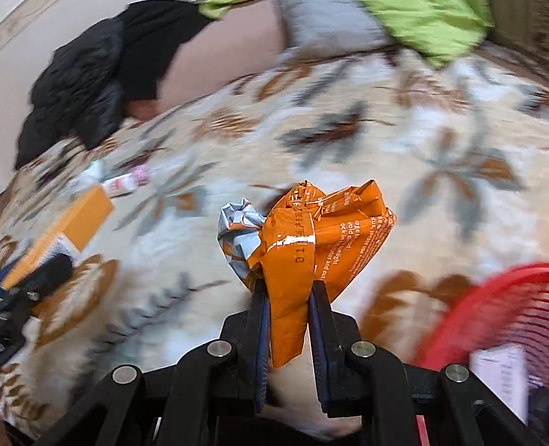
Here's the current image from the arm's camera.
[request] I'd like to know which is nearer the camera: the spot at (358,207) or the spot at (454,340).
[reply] Measured from the camera, the closer of the spot at (358,207) and the spot at (454,340) is the spot at (358,207).
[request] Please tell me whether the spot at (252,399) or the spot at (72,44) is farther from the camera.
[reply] Of the pair the spot at (252,399) and the spot at (72,44), the one farther out is the spot at (72,44).
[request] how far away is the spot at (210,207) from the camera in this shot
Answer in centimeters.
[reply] Relative to the camera, the spot at (210,207) sits at a depth of 37.0 centimetres.
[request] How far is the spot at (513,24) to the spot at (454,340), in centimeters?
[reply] The distance of the spot at (513,24) from the spot at (454,340) is about 63.5 centimetres.
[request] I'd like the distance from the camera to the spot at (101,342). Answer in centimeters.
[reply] Looking through the camera, the spot at (101,342) is about 26.3 centimetres away.
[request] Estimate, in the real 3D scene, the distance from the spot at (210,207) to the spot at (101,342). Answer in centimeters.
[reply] The Euclidean distance from the spot at (210,207) to the spot at (101,342) measures 20.3 centimetres.
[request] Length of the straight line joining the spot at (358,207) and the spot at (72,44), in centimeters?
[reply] A string stretched from the spot at (358,207) to the spot at (72,44) would measure 97.2 centimetres.
